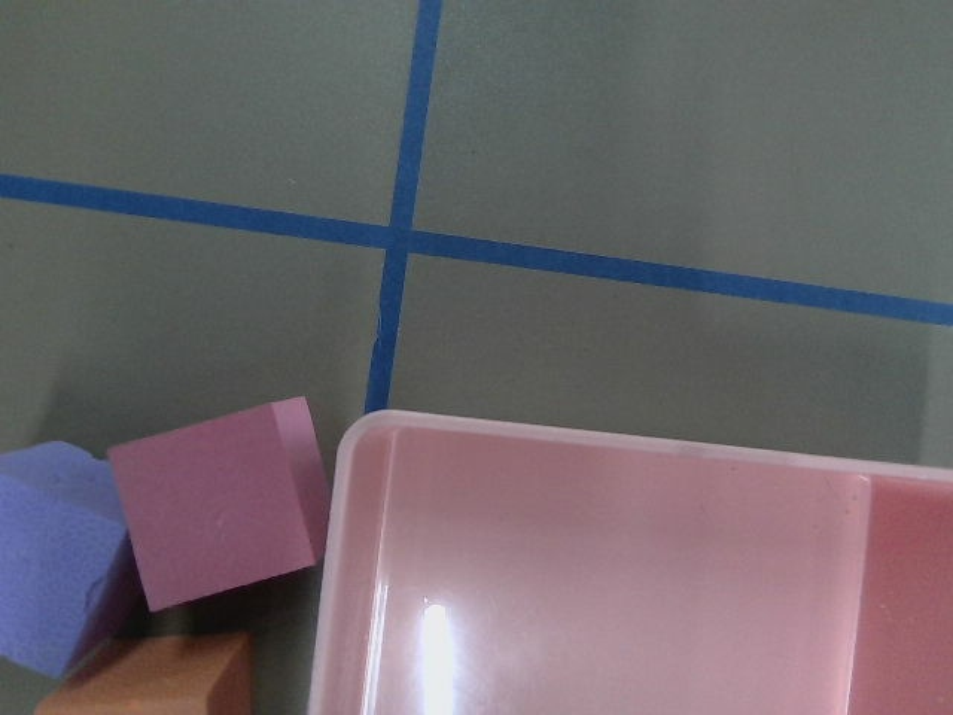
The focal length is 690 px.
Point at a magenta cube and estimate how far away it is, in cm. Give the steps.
Position in the image: (216, 499)
Opposite edges: (204, 422), (249, 584)
Apparent size = √((249 − 204)² + (584 − 422)²) = 168 px
Real size ≈ 6.0 cm
Distance = focal length × real size / apparent size = 690 × 6.0 / 168 = 24.6 cm
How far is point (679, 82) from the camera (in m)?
0.314
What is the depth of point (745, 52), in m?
0.316
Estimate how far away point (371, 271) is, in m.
0.305
